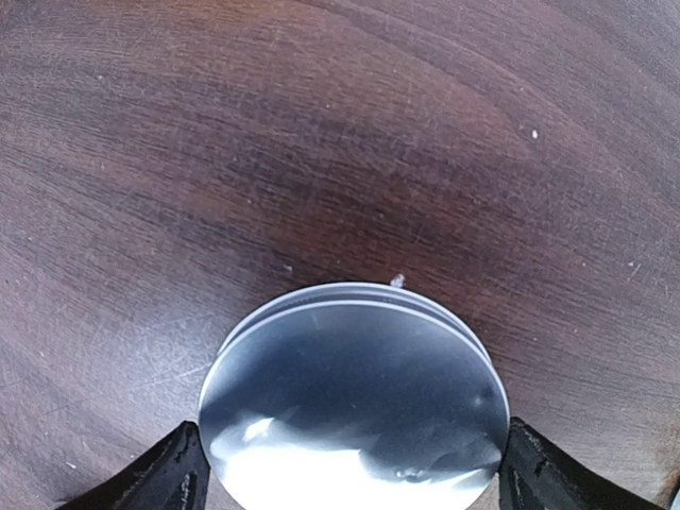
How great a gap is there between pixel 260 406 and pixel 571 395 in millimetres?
92

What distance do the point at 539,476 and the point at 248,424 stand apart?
7.3 centimetres

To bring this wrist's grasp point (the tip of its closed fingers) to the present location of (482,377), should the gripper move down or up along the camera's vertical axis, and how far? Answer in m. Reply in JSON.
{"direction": "up", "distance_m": 0.024}

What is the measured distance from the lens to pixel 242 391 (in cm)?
8.0

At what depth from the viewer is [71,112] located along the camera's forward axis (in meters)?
0.09

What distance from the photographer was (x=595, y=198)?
83 millimetres

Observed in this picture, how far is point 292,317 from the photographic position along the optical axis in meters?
0.08

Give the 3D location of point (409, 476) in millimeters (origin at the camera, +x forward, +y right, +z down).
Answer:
(81, 17, 58)

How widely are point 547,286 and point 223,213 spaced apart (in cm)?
8.9

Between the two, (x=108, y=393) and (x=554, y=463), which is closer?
(x=554, y=463)

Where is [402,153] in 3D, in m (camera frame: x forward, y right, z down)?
(0.085, 0.014, -0.024)

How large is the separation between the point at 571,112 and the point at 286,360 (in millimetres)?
99

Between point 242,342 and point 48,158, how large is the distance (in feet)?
0.30

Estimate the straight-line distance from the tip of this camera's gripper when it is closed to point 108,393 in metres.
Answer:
0.08

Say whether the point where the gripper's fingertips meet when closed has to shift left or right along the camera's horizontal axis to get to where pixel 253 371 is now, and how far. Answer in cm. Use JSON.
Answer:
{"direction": "left", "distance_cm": 2.3}

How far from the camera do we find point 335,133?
85 millimetres

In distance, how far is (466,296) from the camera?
0.09m

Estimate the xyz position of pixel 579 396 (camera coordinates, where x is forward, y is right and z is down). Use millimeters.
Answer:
(91, 74, 46)

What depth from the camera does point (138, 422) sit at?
0.10 meters

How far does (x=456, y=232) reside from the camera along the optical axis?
87 millimetres

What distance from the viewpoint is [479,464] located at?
0.08 meters

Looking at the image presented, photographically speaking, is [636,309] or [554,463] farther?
[636,309]

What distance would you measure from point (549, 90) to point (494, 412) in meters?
0.09

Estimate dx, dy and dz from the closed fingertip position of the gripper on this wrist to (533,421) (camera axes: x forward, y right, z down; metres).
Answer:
(0.001, 0.057, -0.002)
